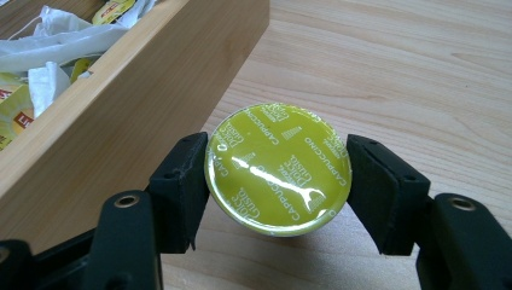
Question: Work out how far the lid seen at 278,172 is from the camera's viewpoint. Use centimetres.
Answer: approx. 8.2 cm

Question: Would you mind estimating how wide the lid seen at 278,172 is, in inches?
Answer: approx. 1.8 in

